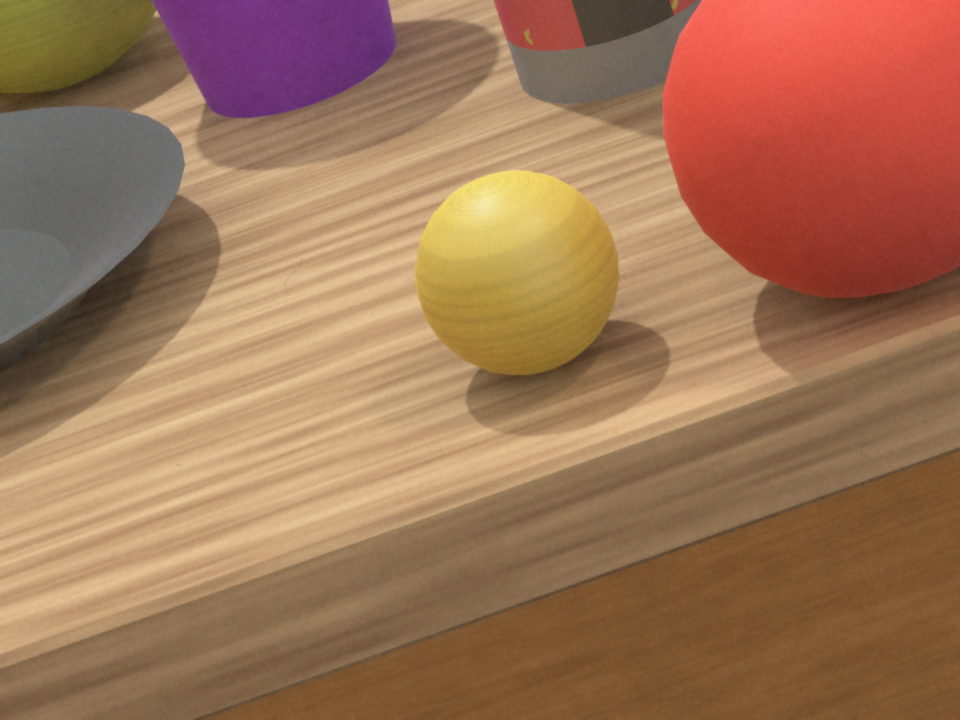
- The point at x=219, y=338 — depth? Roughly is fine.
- That's 685 mm.
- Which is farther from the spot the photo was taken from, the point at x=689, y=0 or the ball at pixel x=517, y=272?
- The point at x=689, y=0 is more distant.
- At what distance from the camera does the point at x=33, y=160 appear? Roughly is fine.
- It's 783 mm away.
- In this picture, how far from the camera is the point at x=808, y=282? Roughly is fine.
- Roughly 588 mm from the viewpoint.
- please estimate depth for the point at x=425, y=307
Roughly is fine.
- Somewhere near 611 mm.
